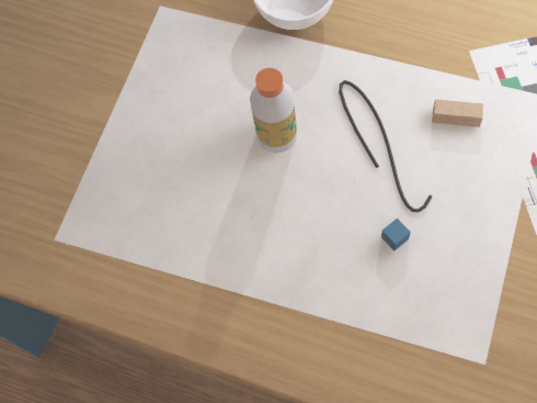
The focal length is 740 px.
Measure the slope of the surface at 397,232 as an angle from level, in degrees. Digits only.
1

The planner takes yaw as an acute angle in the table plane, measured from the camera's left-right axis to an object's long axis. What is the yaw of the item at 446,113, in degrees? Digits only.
9

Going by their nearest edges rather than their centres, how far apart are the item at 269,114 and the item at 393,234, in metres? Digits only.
0.159

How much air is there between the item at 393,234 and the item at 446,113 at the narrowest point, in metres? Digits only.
0.144

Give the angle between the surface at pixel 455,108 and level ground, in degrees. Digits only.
0

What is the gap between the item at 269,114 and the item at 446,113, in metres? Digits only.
0.166

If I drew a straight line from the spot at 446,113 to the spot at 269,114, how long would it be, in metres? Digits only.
0.221

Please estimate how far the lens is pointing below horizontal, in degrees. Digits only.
66

